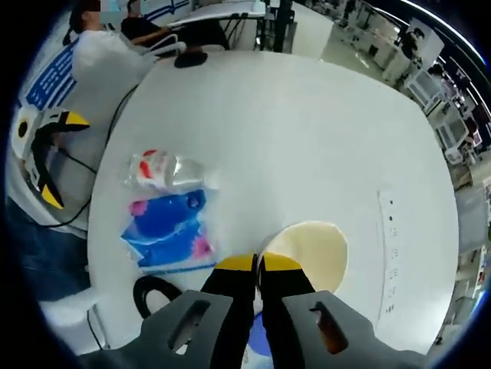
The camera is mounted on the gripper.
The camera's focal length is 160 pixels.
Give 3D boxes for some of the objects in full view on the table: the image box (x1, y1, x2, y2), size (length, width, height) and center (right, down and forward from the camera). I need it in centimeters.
1. clear plastic bottle: [125, 149, 205, 194]; [11.9, 4.8, 5.6]; [-11.0, -1.0, 20.8] cm
2. blue plastic packet: [132, 218, 200, 268]; [12.3, 4.0, 4.0]; [-10.5, 8.5, 18.3] cm

